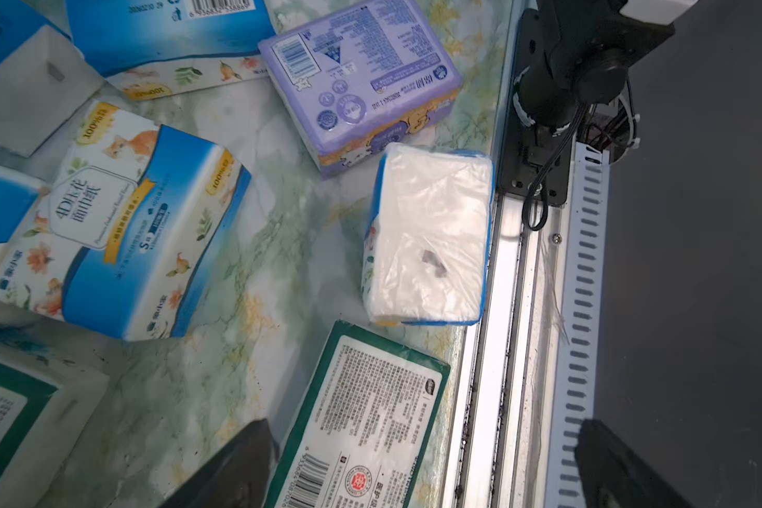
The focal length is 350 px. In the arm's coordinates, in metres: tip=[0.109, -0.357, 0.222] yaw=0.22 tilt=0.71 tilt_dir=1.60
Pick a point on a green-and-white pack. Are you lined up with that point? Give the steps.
Green-and-white pack: pixel (355, 457)
Going straight down, the gripper lands at: (380, 371)
Offset right in the image ≈ -0.016 m
Offset up in the image ≈ -0.052 m
Image right, in the arm's axes = (cos(yaw), sin(yaw)) = (cos(0.22), sin(0.22)) = (0.976, 0.218)
Image up, in the arm's axes = (-sin(yaw), cos(yaw)) = (-0.218, 0.976)
Move = offset right * image right + offset up * image up = -0.016 * (0.976, 0.218) + (-0.052) * (-0.218, 0.976) = (-0.004, -0.054) m
Target = tip + move = (0.109, -0.357) + (-0.004, -0.054) = (0.105, -0.411) m
Distance to move = sqrt((-0.004)^2 + (-0.054)^2) = 0.054 m
Lined up (within 0.02 m)? 0.054 >= 0.02, so no
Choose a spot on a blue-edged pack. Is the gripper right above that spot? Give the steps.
Blue-edged pack: pixel (427, 240)
Going straight down, the gripper lands at: (380, 371)
Offset right in the image ≈ 0.019 m
Offset up in the image ≈ 0.072 m
Image right, in the arm's axes = (cos(yaw), sin(yaw)) = (cos(0.22), sin(0.22)) = (0.976, 0.218)
Image up, in the arm's axes = (-sin(yaw), cos(yaw)) = (-0.218, 0.976)
Move = offset right * image right + offset up * image up = 0.019 * (0.976, 0.218) + 0.072 * (-0.218, 0.976) = (0.003, 0.074) m
Target = tip + move = (0.109, -0.357) + (0.003, 0.074) = (0.112, -0.283) m
Distance to move = sqrt(0.003^2 + 0.074^2) = 0.074 m
Lined up (within 0.02 m)? 0.074 >= 0.02, so no
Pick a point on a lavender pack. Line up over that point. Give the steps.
Lavender pack: pixel (360, 78)
Going straight down, the gripper lands at: (380, 371)
Offset right in the image ≈ -0.020 m
Offset up in the image ≈ 0.207 m
Image right, in the arm's axes = (cos(yaw), sin(yaw)) = (cos(0.22), sin(0.22)) = (0.976, 0.218)
Image up, in the arm's axes = (-sin(yaw), cos(yaw)) = (-0.218, 0.976)
Move = offset right * image right + offset up * image up = -0.020 * (0.976, 0.218) + 0.207 * (-0.218, 0.976) = (-0.065, 0.198) m
Target = tip + move = (0.109, -0.357) + (-0.065, 0.198) = (0.044, -0.159) m
Distance to move = sqrt((-0.065)^2 + 0.198^2) = 0.208 m
Lined up already (within 0.02 m)? 0.208 >= 0.02, so no
